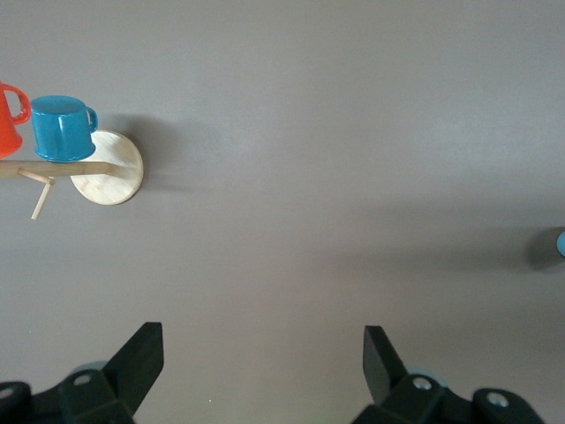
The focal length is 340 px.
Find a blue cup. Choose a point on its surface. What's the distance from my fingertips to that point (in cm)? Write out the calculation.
Where the fingertips would meet: at (263, 345), depth ≈ 16.4 cm
Blue cup: at (64, 121), depth ≈ 44.2 cm
Forward = object depth - fingertip depth = 44.2 - 16.4 = 27.8 cm
Right of the fingertips ≈ -27.8 cm
Down from the fingertips ≈ -18.5 cm
Straight-line distance = sqrt(forward^2 + right^2 + down^2) = sqrt(27.8^2 + (-27.8)^2 + (-18.5)^2) = 43.5 cm
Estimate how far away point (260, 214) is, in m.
0.613
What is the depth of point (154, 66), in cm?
58.2
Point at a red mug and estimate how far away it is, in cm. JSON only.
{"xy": [11, 140], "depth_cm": 35.3}
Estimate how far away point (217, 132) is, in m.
0.595
